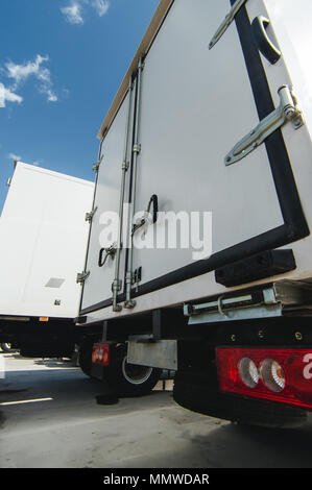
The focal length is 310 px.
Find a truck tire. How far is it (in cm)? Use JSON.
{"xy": [235, 406], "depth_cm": 115.0}
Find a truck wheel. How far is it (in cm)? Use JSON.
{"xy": [129, 375], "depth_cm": 295.9}
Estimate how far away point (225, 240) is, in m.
1.14
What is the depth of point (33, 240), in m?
3.19
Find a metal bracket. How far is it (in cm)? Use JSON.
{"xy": [235, 308], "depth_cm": 107.5}
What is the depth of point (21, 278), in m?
2.99
